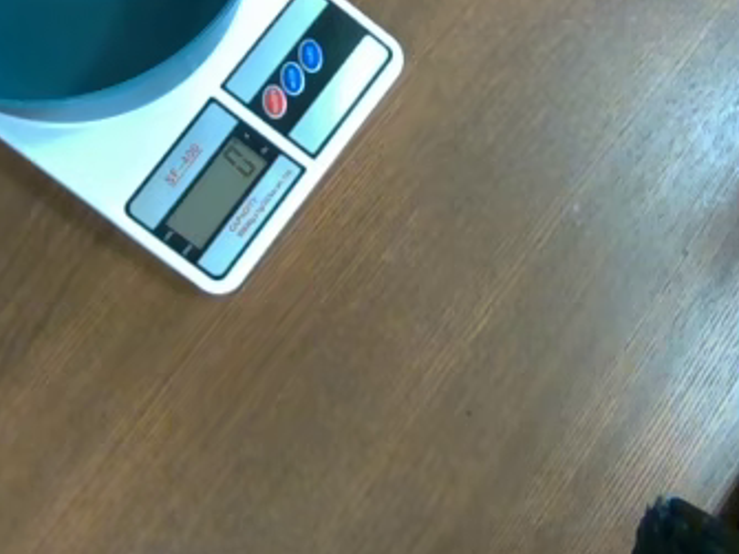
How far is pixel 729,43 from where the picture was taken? ~15.4 in
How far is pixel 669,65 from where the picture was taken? ~15.2 in
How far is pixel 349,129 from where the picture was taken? ~13.6 in
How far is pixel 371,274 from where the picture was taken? ~13.8 in
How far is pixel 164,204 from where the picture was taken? ~12.7 in
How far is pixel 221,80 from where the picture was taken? ~13.1 in
